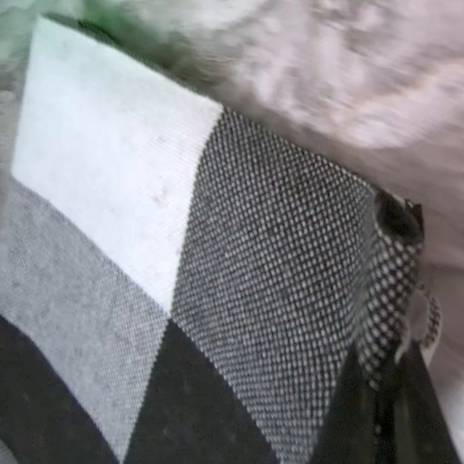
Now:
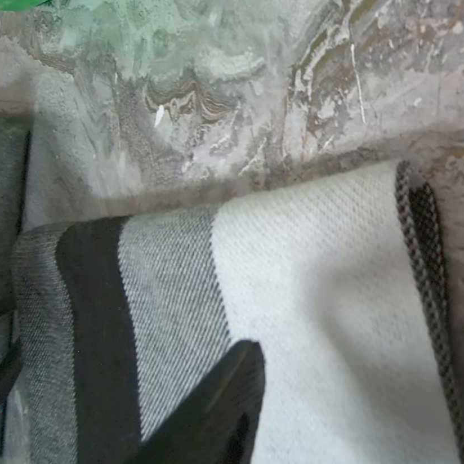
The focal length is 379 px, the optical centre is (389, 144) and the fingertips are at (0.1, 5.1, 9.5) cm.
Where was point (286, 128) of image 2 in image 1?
[319, 56]
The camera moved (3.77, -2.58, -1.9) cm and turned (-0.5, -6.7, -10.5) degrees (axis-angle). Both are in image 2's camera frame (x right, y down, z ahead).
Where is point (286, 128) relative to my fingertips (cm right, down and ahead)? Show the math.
In image 1: (319, 56)
Lens distortion: small
Corrected for the turn = (319, 56) rotated by (0.5, 6.7, 10.5) degrees = (381, 46)
Shift in x = 381 - 286 = 95 px
Pixels from centre = 381 - 389 = -8 px
Depth = (focal length · move right - pixels from centre · move ahead) / shift = (379 · 3.77 - (-8) · (-1.9)) / 95 = (1428.83 - 15.2) / 95 = 1413.63 / 95 = 14.9 cm
Right of the camera = (x - centre x) · depth / focal length = (286 - 389) · 14.9 / 379 = -4.0 cm
Down from the camera = (y - centre y) · depth / focal length = (128 - 144) · 14.9 / 379 = -0.6 cm
From the fingertips = (right, down, depth) - fingertips = (-4.0, -0.6, 14.9) - (0.1, 5.1, 9.5) = (-4.1, -5.7, 5.4) cm
Would closing now pinch that exact spot? no
